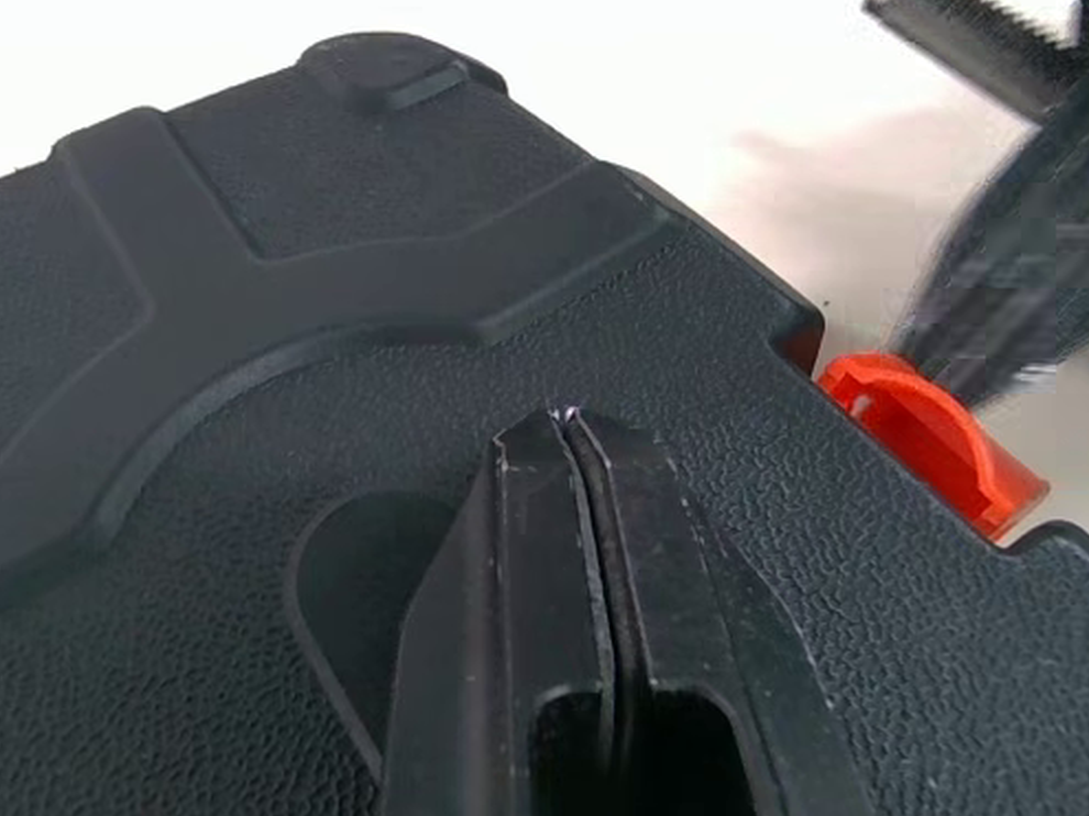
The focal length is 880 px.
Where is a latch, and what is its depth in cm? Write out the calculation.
Pixel: (920, 432)
Opposite edges: (843, 355), (1024, 516)
Size in the image = sqrt((1024 - 843)^2 + (516 - 355)^2) = 242 px
True size ≈ 2.9 cm
Depth = focal length * true size / size in the image = 880 * 2.9 / 242 = 10.5 cm
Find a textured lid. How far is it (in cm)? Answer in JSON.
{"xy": [227, 528], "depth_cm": 10.0}
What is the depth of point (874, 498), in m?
0.101
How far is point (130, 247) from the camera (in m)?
0.126
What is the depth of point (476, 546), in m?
0.070
